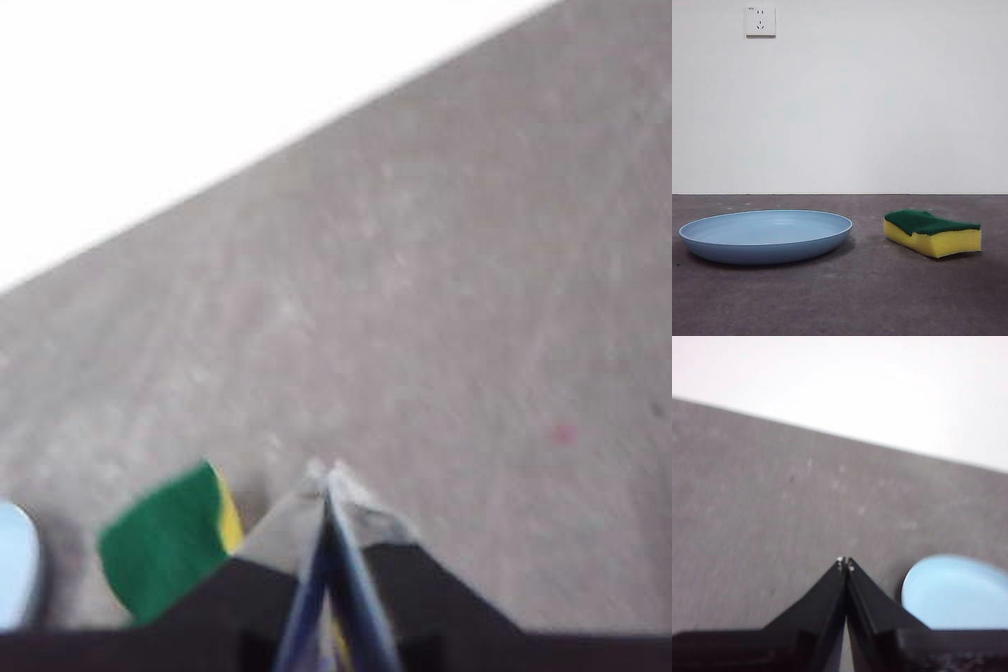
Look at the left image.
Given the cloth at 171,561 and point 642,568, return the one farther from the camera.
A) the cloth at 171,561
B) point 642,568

A

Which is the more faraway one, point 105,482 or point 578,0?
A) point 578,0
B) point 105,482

A

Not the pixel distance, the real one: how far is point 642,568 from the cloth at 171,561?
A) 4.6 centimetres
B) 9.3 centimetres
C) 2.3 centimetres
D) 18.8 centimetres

D

